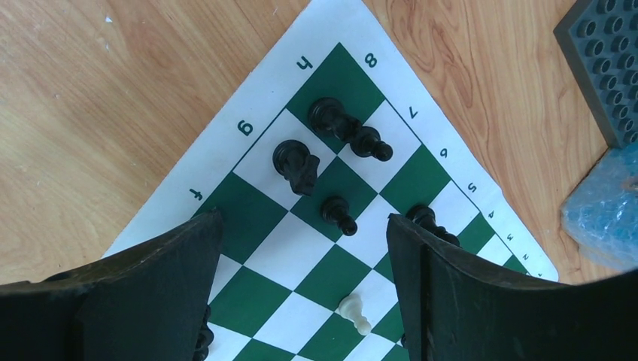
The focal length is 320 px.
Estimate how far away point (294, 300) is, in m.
0.188
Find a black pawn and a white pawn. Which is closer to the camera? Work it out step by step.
Black pawn: at (335, 207), depth ≈ 16.9 cm
White pawn: at (350, 306), depth ≈ 20.2 cm
Compare the depths: 16.9 < 20.2
Closer to the camera: black pawn
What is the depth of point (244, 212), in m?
0.155
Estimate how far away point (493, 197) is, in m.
0.220
